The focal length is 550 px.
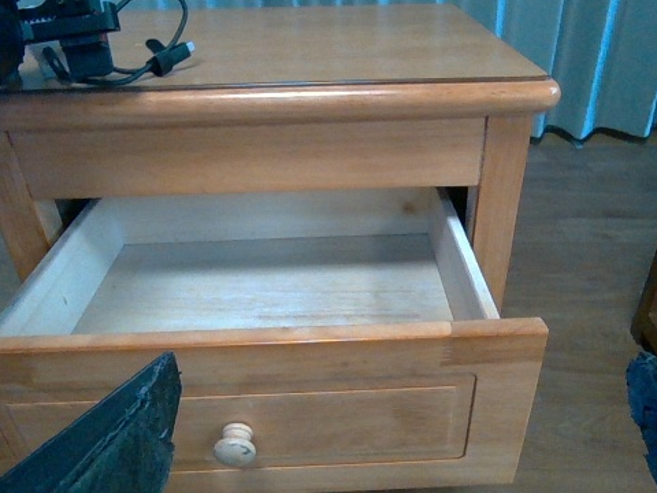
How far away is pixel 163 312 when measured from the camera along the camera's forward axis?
0.496 m

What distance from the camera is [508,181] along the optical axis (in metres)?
0.451

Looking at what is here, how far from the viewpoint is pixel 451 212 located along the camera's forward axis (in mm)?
492

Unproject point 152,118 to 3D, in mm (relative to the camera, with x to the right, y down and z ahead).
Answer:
(-132, -96, 412)

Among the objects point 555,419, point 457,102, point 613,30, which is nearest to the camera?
point 457,102

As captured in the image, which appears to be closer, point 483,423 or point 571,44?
point 483,423

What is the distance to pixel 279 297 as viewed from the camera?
508mm

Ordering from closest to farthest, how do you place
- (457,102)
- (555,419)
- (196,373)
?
(196,373), (457,102), (555,419)

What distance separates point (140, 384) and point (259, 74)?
14.96 inches

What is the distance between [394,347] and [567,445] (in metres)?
0.531

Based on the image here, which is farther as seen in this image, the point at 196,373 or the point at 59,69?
the point at 59,69

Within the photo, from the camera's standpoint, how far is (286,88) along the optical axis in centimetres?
40.8

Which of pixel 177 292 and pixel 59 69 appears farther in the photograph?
pixel 177 292

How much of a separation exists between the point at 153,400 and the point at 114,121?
0.372 metres

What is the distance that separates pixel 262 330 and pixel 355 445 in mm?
105

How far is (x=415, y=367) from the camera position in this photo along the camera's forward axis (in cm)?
31.7

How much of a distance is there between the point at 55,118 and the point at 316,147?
0.197 meters

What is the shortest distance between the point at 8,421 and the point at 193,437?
0.366 ft

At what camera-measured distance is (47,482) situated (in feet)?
0.221

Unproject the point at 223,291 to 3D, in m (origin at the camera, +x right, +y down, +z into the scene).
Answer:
(-0.098, 0.042, 0.519)

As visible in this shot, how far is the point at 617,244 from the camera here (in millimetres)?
1131

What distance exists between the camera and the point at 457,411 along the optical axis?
0.337m

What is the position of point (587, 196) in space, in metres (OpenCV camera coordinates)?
(0.643, -0.124, 1.320)
